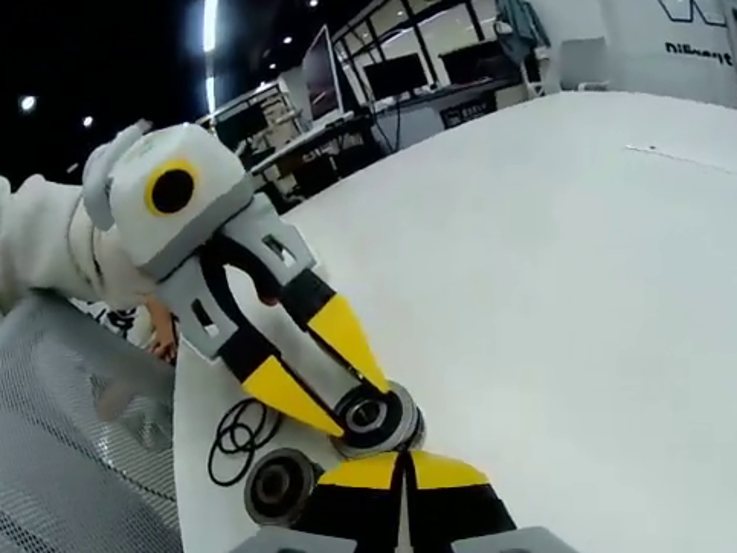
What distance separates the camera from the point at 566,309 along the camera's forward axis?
154 millimetres

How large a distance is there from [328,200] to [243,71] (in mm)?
5100

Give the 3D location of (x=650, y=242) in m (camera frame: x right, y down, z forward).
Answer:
(0.194, -0.029, 0.160)

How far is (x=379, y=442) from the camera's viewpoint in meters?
0.121

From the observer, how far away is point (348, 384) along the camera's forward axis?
0.180 m

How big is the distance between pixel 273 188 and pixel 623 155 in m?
3.779

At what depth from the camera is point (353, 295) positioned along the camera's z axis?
0.258 meters

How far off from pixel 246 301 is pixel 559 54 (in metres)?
2.512

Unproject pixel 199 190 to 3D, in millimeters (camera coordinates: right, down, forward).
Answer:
(-86, -45, 144)

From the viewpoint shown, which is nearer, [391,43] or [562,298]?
[562,298]

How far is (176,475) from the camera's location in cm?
16.7

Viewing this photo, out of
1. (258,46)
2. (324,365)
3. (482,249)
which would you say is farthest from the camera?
(258,46)

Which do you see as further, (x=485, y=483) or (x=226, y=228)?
(x=226, y=228)

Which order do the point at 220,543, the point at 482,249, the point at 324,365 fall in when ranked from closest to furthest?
the point at 220,543
the point at 324,365
the point at 482,249

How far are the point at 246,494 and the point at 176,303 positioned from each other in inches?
4.14

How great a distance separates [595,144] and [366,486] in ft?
1.546

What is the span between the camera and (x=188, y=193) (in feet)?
0.459

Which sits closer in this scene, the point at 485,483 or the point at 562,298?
the point at 485,483

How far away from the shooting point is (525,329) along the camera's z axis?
0.516 ft

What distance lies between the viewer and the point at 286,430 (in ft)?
0.555

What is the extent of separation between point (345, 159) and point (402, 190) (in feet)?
7.923

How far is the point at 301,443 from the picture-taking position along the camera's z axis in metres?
0.157

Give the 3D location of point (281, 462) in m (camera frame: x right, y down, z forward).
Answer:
(-0.042, 0.085, 0.128)
